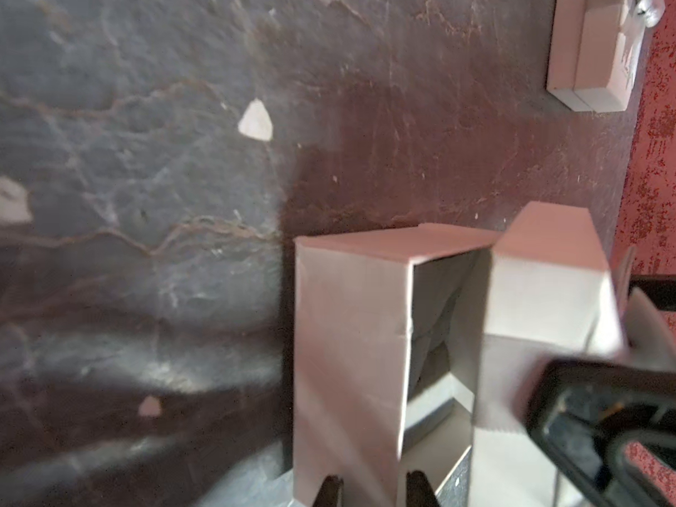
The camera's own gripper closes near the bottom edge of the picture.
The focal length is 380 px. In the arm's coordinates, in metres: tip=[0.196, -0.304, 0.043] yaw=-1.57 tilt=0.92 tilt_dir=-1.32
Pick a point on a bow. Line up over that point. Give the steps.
Bow: pixel (645, 6)
Going straight down, the gripper lands at: (376, 492)
Gap right in the picture: about 0.228 m
Gap up in the picture: about 0.158 m
Picture right, in the arm's axes = (cos(yaw), sin(yaw)) = (cos(-1.57), sin(-1.57)) = (0.001, -1.000)
Picture up, in the arm's axes = (-sin(yaw), cos(yaw)) = (1.000, 0.001)
Move = gap right * picture right + gap up * picture up = 0.228 * (0.001, -1.000) + 0.158 * (1.000, 0.001) = (0.158, -0.228) m
New position = tip + move = (0.196, -0.304) + (0.158, -0.228) = (0.354, -0.532) m
Distance to move = sqrt(0.158^2 + (-0.228)^2) = 0.277 m
Already lined up (within 0.02 m)? 0.277 >= 0.02, so no
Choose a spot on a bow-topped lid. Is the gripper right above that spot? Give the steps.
Bow-topped lid: pixel (541, 306)
Going straight down, the gripper lands at: (376, 492)
Gap right in the picture: about 0.002 m
Gap up in the picture: about 0.053 m
Picture right, in the arm's axes = (cos(yaw), sin(yaw)) = (cos(-1.57), sin(-1.57)) = (0.001, -1.000)
Picture up, in the arm's axes = (-sin(yaw), cos(yaw)) = (1.000, 0.001)
Move = gap right * picture right + gap up * picture up = 0.002 * (0.001, -1.000) + 0.053 * (1.000, 0.001) = (0.053, -0.002) m
New position = tip + move = (0.196, -0.304) + (0.053, -0.002) = (0.249, -0.306) m
Distance to move = sqrt(0.053^2 + (-0.002)^2) = 0.053 m
Lined up (within 0.02 m)? 0.053 >= 0.02, so no
